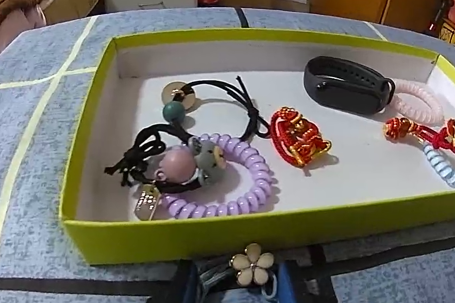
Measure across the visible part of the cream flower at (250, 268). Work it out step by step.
Actual span ≈ 1.7 cm
Endpoints: (236, 279), (272, 253)
Span in the image = √((272 − 236)² + (279 − 253)²) = 44 px
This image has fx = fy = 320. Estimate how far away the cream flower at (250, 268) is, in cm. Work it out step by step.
Distance = focal length × actual span / span in the image = 320 × 1.7 / 44 = 12.4 cm
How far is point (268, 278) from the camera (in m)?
0.12
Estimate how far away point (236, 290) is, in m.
0.12
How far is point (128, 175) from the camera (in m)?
0.14
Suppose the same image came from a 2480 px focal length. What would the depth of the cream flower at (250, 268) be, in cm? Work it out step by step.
Distance = focal length × actual span / span in the image = 2480 × 1.7 / 44 = 95.8 cm
